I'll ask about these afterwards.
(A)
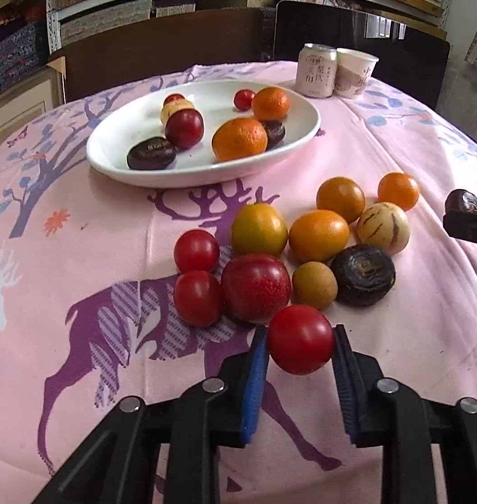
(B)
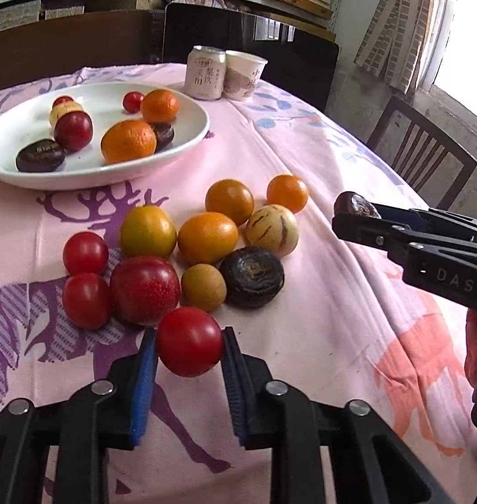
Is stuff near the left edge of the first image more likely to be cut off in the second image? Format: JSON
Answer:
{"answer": "yes"}
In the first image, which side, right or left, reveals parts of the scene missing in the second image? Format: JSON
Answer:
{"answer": "left"}
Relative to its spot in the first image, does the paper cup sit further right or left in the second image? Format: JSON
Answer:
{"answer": "left"}
